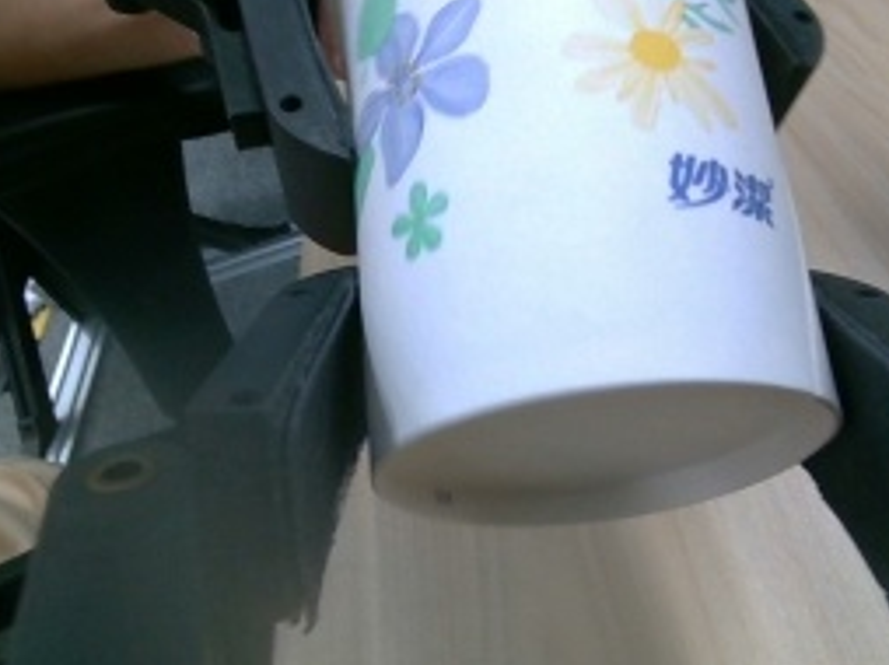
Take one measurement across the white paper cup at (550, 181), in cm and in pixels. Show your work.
Actual span ≈ 4.1 cm
Edge pixels: (359, 200), (777, 160)
Apparent span = √((777 − 359)² + (200 − 160)²) = 420 px
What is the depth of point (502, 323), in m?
0.06
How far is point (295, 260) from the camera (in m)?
1.33
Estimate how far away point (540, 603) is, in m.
0.18
